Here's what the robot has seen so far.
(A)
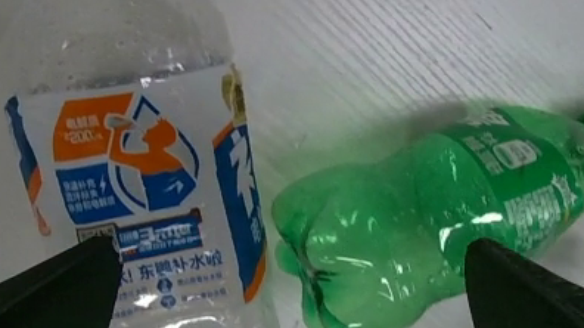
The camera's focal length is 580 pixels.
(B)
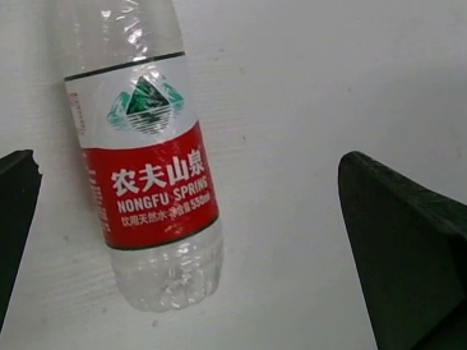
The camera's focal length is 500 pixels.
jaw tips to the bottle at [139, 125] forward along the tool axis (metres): 0.060
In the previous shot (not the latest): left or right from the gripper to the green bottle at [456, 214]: right
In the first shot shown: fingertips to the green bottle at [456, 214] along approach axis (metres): 0.029
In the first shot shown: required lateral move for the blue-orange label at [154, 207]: left
